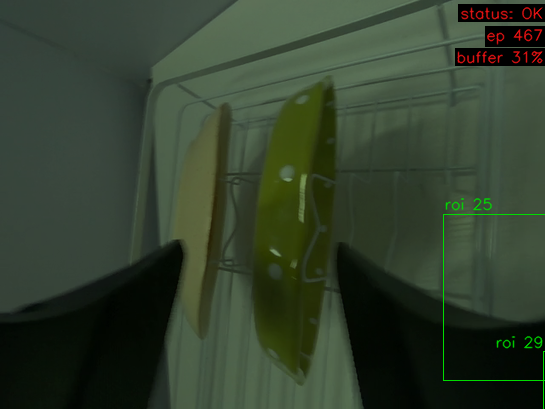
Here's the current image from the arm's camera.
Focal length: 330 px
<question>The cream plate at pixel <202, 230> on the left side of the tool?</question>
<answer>Yes</answer>
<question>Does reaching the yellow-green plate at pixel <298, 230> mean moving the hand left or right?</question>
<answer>Right</answer>
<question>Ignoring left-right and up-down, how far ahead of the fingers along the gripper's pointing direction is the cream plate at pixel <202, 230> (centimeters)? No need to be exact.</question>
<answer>4 centimetres</answer>
